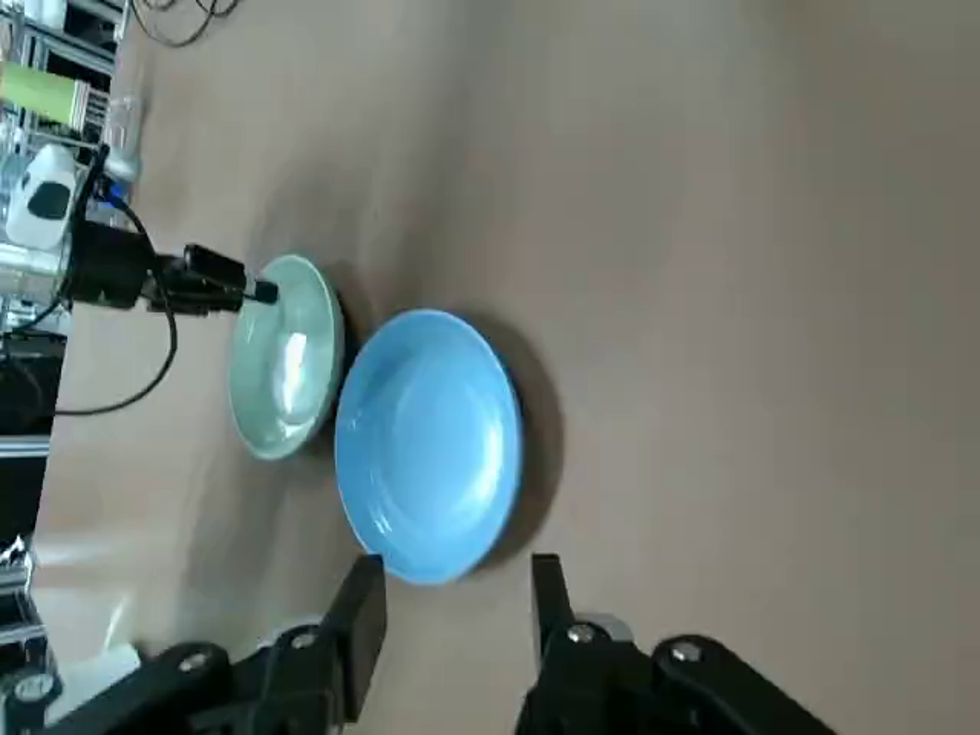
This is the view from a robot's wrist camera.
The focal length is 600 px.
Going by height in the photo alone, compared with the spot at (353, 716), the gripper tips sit higher.
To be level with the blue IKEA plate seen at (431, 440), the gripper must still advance 30 cm.
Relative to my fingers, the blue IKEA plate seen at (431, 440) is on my left.
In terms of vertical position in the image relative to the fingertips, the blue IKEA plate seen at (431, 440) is further up.
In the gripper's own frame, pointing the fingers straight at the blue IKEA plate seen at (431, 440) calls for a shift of 4 cm to the left and 3 cm down.
